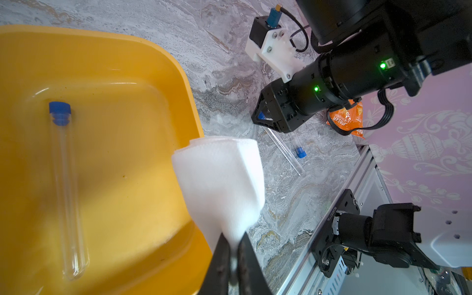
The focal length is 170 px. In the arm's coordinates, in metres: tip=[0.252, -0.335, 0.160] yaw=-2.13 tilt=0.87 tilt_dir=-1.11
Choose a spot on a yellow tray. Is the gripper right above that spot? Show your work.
Yellow tray: pixel (76, 33)
Going straight down, the gripper lands at: (175, 210)
Offset right in the picture ≈ -0.109 m
Offset up in the picture ≈ 0.148 m
Picture right, in the arm's axes = (cos(yaw), sin(yaw)) = (cos(-2.13), sin(-2.13)) = (-0.531, -0.848)
Picture up, in the arm's axes = (-sin(yaw), cos(yaw)) = (0.848, -0.531)
Move = offset right × picture right + offset up × picture up = -0.109 × (-0.531, -0.848) + 0.148 × (0.848, -0.531) = (0.183, 0.014) m
Goal = tip + move = (0.252, -0.335) + (0.183, 0.014) = (0.435, -0.321) m
Distance to move = √(0.183² + 0.014²) = 0.184 m
Lined up (within 0.02 m)? 0.184 ≥ 0.02, so no
